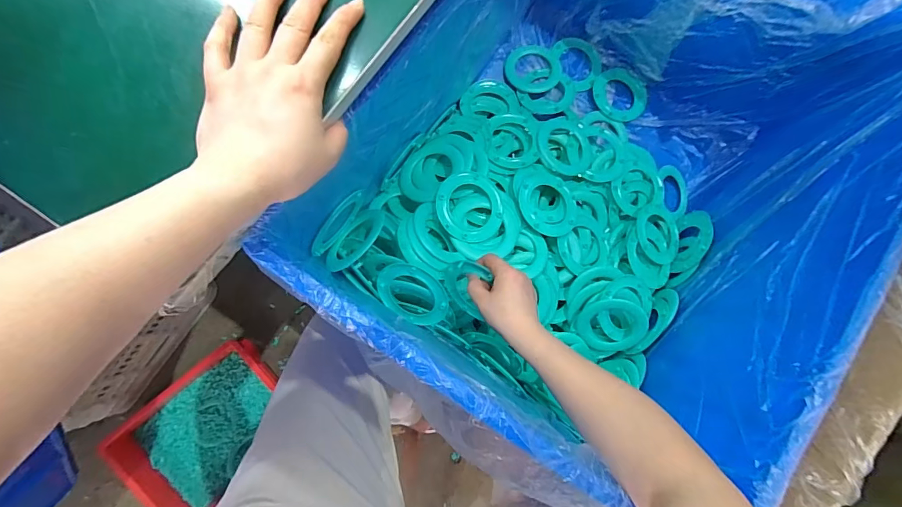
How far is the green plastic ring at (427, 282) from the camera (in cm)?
58.0
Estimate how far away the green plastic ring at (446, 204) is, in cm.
64.0
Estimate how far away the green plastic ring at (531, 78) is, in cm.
78.2
